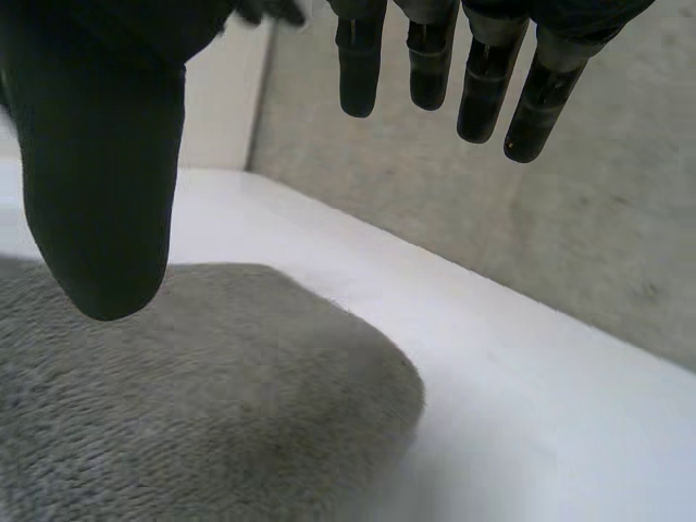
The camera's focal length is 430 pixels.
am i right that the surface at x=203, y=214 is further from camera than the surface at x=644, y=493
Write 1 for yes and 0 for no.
1

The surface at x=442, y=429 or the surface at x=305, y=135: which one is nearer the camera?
the surface at x=442, y=429

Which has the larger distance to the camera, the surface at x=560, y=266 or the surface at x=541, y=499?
I'd go with the surface at x=560, y=266.

